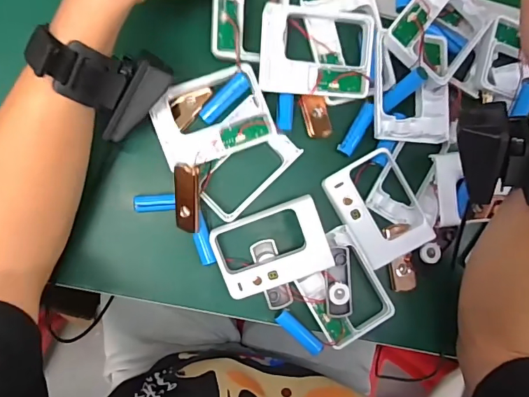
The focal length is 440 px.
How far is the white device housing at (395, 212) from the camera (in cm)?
39.3
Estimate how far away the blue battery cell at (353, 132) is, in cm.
39.1
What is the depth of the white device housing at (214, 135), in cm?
37.0
